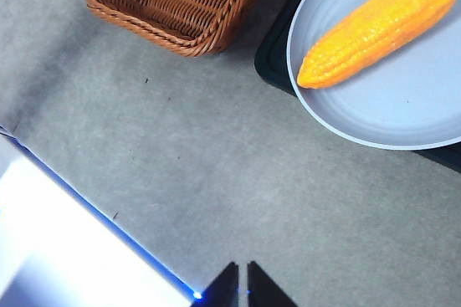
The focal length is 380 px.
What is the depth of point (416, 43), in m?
0.318
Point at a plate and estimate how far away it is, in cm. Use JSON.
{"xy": [435, 99], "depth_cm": 30.3}
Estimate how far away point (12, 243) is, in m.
0.466
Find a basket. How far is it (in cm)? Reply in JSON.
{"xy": [171, 11], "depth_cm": 43.9}
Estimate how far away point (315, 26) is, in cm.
34.9
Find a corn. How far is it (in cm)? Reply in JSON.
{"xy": [376, 32], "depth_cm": 29.1}
